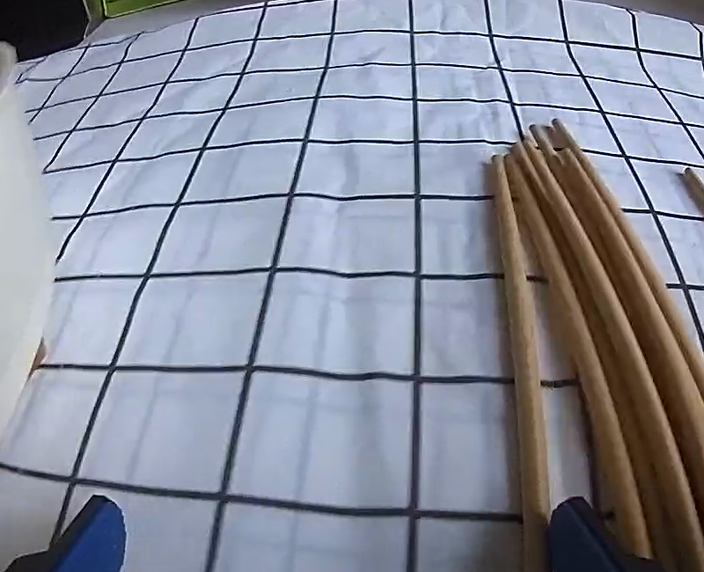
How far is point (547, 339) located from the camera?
15.0 cm

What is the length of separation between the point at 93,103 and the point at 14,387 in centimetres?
21.3

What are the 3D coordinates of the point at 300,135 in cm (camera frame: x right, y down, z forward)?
(-2.2, -6.7, 23.0)

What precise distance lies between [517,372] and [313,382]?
0.056 metres

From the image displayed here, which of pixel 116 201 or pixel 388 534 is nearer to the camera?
pixel 388 534

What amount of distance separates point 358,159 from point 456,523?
5.79 inches

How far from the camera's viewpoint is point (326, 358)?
15.0cm

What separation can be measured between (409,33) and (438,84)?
6.1cm

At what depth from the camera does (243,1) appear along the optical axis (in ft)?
1.319

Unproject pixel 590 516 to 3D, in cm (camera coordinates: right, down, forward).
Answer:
(4.9, 4.5, 9.5)

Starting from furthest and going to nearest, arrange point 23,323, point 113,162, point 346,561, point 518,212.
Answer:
1. point 113,162
2. point 518,212
3. point 23,323
4. point 346,561

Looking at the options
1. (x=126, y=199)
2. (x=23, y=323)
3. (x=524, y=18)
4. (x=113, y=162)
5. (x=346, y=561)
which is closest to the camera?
(x=346, y=561)

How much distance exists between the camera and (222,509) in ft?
0.396

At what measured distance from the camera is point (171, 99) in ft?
0.897

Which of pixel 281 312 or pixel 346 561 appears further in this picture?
pixel 281 312

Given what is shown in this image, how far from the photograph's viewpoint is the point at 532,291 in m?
0.162

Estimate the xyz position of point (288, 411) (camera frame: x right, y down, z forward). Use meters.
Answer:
(-0.017, 0.033, 0.139)

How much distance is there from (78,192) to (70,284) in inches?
2.50

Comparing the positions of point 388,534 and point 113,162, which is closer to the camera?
point 388,534

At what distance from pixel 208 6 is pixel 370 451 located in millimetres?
416

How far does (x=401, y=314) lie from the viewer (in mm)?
159

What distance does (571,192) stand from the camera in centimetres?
18.9

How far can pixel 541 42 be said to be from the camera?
0.284 meters
